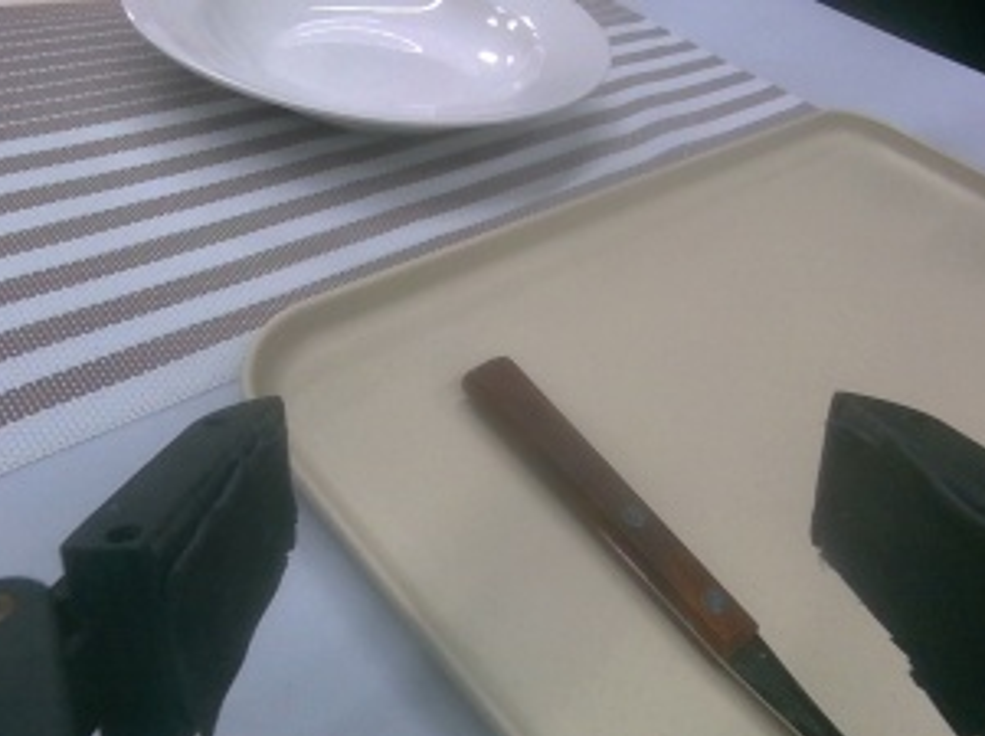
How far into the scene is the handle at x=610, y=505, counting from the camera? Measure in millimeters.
185 millimeters

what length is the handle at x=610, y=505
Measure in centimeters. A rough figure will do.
10 centimeters

